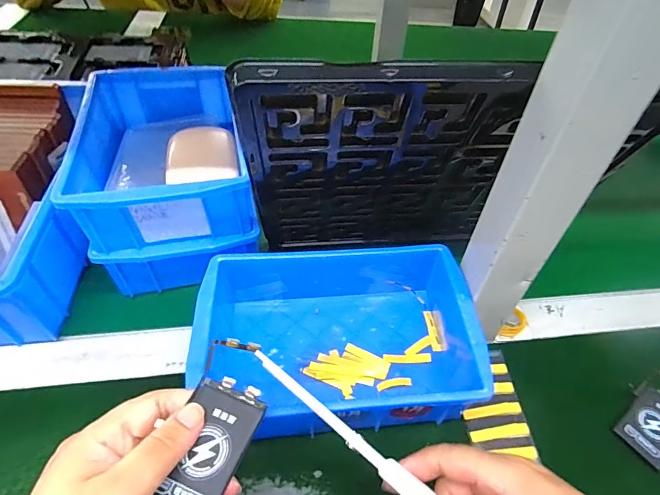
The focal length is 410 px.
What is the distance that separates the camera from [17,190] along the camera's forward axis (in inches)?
15.61

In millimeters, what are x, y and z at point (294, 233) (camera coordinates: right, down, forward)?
(-34, -14, 411)

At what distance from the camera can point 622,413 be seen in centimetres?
30.9

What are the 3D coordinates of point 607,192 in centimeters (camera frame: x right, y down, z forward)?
(101.5, -20.0, 140.9)

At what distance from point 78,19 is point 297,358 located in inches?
33.87

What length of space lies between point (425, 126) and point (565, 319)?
24.8cm

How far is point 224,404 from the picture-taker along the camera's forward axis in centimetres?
23.9

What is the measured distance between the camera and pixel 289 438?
296mm

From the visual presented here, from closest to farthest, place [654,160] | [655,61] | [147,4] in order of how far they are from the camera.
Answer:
[655,61] → [147,4] → [654,160]

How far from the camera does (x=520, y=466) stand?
0.661 feet

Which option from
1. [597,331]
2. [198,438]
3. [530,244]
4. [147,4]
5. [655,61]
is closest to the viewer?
[655,61]

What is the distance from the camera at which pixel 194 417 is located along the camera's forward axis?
229 mm

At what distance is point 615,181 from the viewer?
1385mm

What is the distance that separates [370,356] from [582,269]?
1.533m

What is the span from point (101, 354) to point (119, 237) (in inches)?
3.96

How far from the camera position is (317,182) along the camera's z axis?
0.316m

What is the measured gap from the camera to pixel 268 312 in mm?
369

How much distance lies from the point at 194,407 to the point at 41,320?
0.196 meters

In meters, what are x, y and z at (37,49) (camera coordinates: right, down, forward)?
(-0.416, -0.284, 0.629)

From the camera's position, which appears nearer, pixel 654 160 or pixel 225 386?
pixel 225 386

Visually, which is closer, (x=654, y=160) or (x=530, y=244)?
(x=530, y=244)

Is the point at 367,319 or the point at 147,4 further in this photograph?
the point at 147,4

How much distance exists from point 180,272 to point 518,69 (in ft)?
1.045
